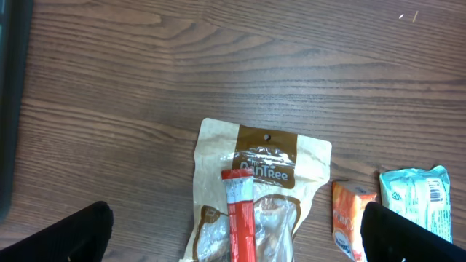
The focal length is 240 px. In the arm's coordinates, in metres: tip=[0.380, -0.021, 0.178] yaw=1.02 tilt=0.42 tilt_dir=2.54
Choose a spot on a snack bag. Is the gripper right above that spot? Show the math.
Snack bag: at (287, 157)
Spot straight below the gripper: (229, 157)
Error right in the picture ≈ 0.065 m
Error up in the picture ≈ 0.000 m
Picture right, in the arm's axes = (cos(yaw), sin(yaw)) = (cos(1.02), sin(1.02)) = (0.523, 0.852)
Picture up, in the arm's axes = (-sin(yaw), cos(yaw)) = (-0.852, 0.523)
Move = error right * picture right + error up * picture up = 0.065 * (0.523, 0.852) + 0.000 * (-0.852, 0.523) = (0.034, 0.055) m
Target = tip + move = (0.380, -0.021) + (0.034, 0.055) = (0.414, 0.034) m
Distance to move = sqrt(0.034^2 + 0.055^2) = 0.065 m
Lined up (within 0.02 m)? 0.065 >= 0.02, so no
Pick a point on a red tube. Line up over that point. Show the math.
Red tube: at (237, 177)
Spot straight below the gripper: (229, 157)
Error right in the picture ≈ 0.008 m
Error up in the picture ≈ -0.020 m
Picture right, in the arm's axes = (cos(yaw), sin(yaw)) = (cos(1.02), sin(1.02)) = (0.523, 0.852)
Picture up, in the arm's axes = (-sin(yaw), cos(yaw)) = (-0.852, 0.523)
Move = error right * picture right + error up * picture up = 0.008 * (0.523, 0.852) + (-0.020) * (-0.852, 0.523) = (0.021, -0.004) m
Target = tip + move = (0.380, -0.021) + (0.021, -0.004) = (0.401, -0.025) m
Distance to move = sqrt(0.021^2 + (-0.004)^2) = 0.021 m
Lined up already (within 0.02 m)? 0.021 >= 0.02, so no
